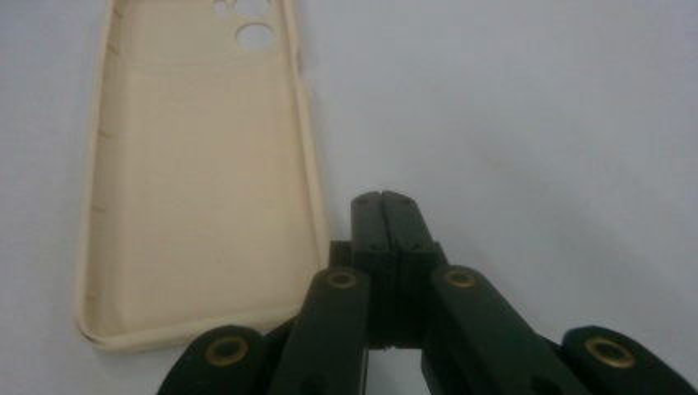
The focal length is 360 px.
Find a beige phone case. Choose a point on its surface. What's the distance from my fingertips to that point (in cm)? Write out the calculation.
Where the fingertips would meet: pixel (376, 218), depth ≈ 11.2 cm
Beige phone case: pixel (204, 242), depth ≈ 13.0 cm
Forward = object depth - fingertip depth = 13.0 - 11.2 = 1.8 cm
Right of the fingertips ≈ -6.1 cm
Down from the fingertips ≈ 1.0 cm
Total distance = sqrt(forward^2 + right^2 + down^2) = sqrt(1.8^2 + (-6.1)^2 + 1.0^2) = 6.4 cm
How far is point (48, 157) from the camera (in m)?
0.14
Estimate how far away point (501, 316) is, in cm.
6.0
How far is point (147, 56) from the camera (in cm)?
16.2
